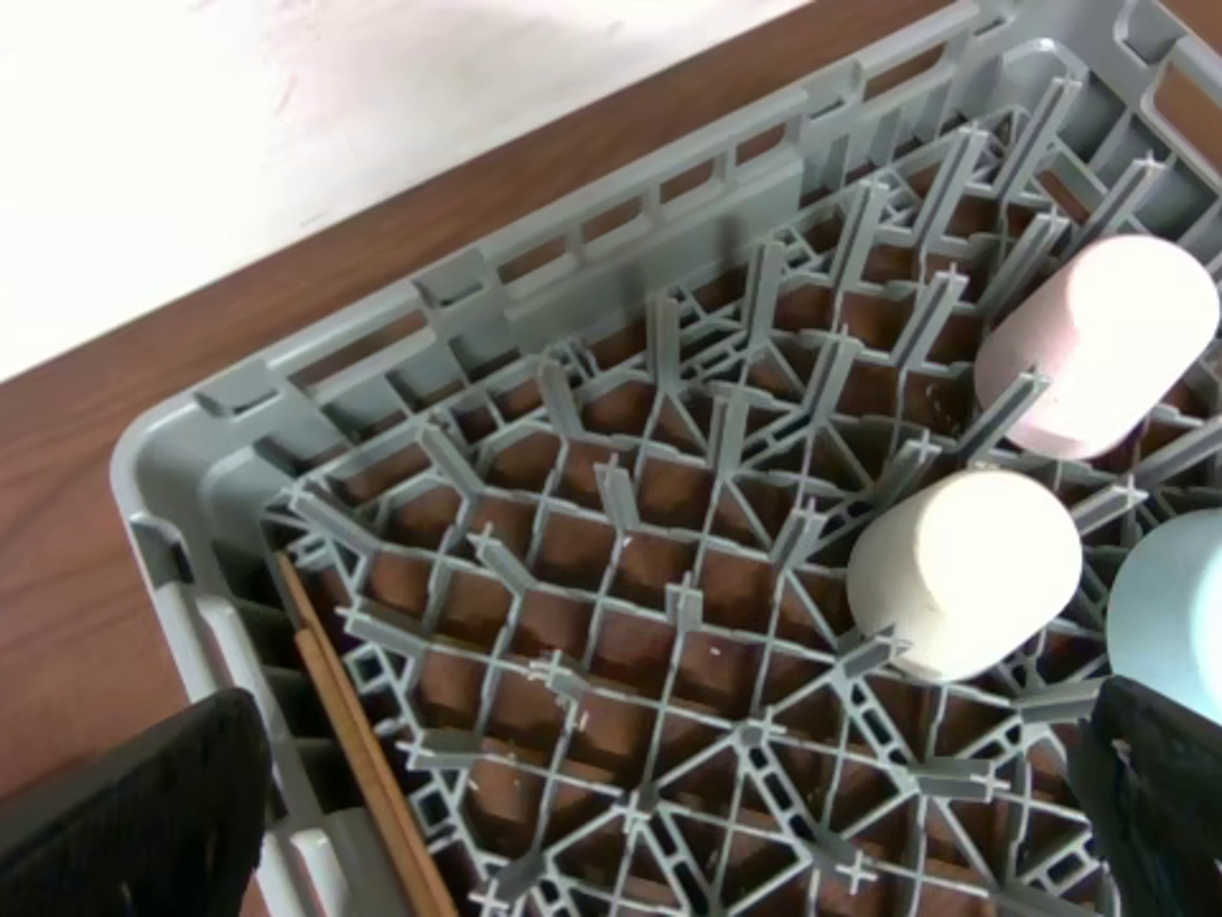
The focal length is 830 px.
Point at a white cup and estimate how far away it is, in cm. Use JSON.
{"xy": [966, 574], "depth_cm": 27.8}
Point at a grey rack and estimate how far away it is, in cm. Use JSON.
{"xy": [212, 459], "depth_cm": 34.8}
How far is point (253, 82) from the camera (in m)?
0.371
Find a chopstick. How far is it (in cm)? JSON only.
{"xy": [365, 767], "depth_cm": 33.8}
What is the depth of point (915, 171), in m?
0.448
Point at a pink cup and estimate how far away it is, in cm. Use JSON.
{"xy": [1101, 334], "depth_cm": 31.0}
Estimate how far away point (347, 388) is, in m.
0.364
